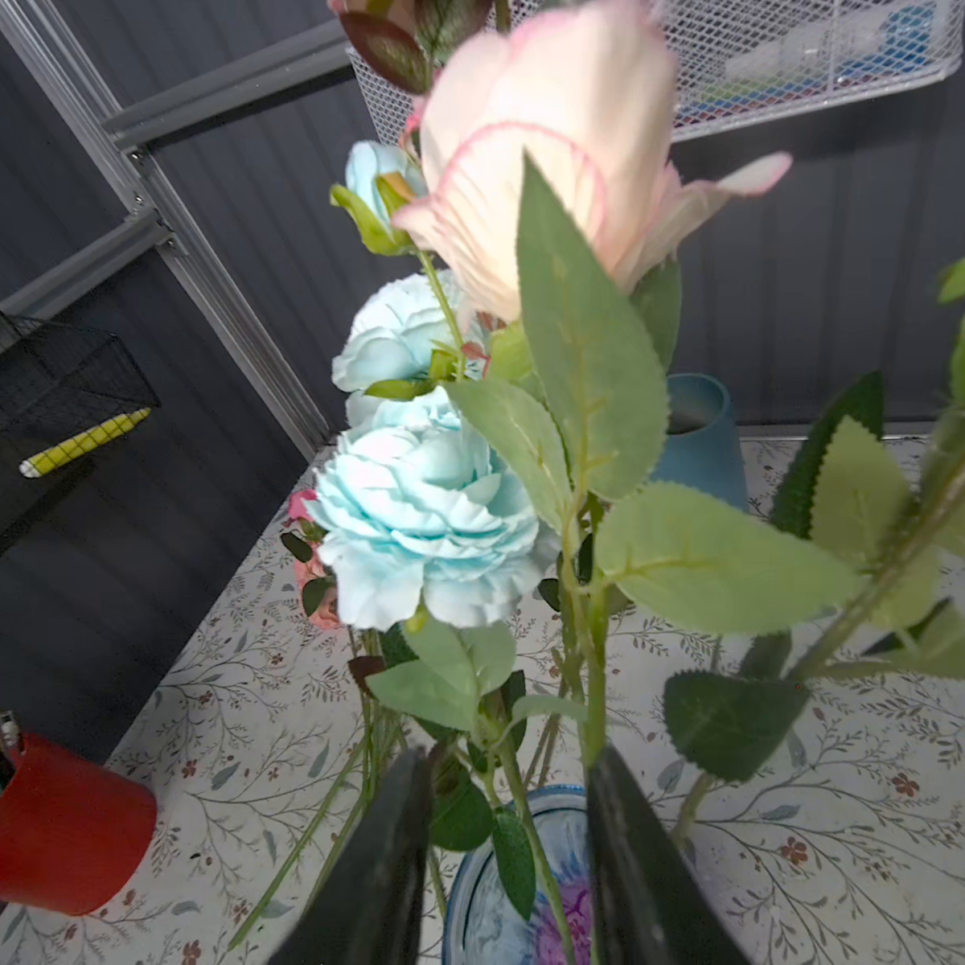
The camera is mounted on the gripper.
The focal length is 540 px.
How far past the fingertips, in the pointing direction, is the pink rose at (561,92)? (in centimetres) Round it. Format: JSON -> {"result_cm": 6}
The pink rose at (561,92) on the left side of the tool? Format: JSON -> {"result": false}
